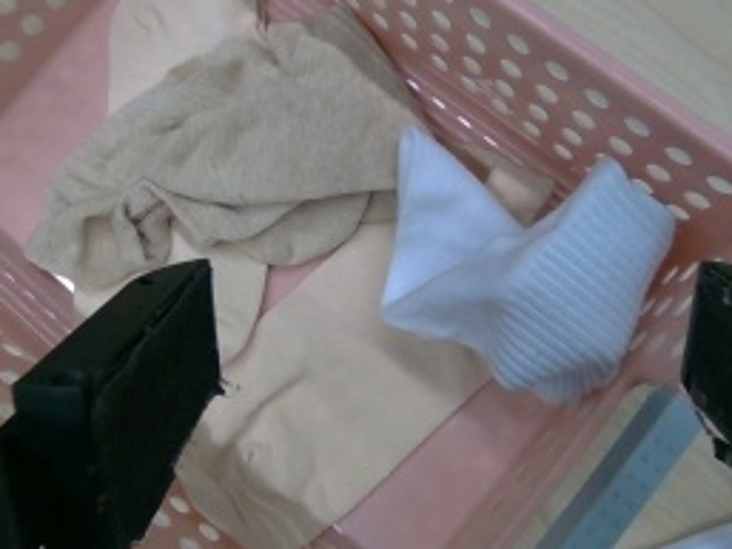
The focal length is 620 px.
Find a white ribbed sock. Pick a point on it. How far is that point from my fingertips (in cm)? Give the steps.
Where the fingertips would meet: pixel (446, 291), depth ≈ 11.2 cm
White ribbed sock: pixel (531, 291), depth ≈ 18.0 cm
Forward = object depth - fingertip depth = 18.0 - 11.2 = 6.8 cm
Right of the fingertips ≈ 3.0 cm
Down from the fingertips ≈ 0.4 cm
Distance = √(forward² + right² + down²) = √(6.8² + 3.0² + 0.4²) = 7.4 cm
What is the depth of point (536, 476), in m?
0.205
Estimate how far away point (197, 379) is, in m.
0.089
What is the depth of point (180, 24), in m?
0.272
